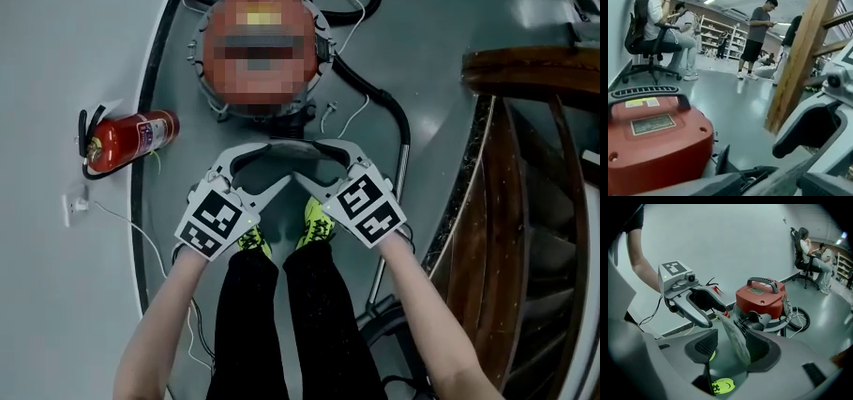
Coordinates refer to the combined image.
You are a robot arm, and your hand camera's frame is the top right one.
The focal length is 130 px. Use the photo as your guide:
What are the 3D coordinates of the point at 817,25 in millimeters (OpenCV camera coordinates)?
(517, -483, 667)

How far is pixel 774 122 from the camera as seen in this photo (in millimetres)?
979

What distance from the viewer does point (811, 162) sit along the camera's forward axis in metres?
0.098

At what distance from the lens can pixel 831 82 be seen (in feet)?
0.425

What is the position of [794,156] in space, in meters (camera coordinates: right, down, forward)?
(0.425, 0.405, 0.774)

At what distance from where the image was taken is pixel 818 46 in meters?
0.731

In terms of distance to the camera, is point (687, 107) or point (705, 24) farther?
point (705, 24)

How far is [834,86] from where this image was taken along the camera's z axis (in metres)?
0.128

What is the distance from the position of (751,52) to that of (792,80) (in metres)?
1.739

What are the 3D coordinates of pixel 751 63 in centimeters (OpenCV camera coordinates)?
(38.5, -68.9, 257.8)

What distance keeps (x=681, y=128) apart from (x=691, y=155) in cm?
4.7

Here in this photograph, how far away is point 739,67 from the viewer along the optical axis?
2.584m

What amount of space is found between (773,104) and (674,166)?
92.9cm

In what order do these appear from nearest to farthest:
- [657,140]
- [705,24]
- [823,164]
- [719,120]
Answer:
[823,164] < [657,140] < [719,120] < [705,24]

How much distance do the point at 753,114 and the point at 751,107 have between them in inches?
5.34

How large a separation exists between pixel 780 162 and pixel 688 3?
6336 millimetres

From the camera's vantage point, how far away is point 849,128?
89 millimetres

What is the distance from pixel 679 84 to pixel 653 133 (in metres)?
1.535

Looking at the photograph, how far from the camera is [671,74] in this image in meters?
1.847

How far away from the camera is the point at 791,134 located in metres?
0.149

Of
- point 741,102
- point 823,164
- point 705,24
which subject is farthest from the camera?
point 705,24

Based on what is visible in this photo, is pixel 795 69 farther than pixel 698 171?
Yes

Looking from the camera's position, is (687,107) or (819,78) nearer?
(687,107)
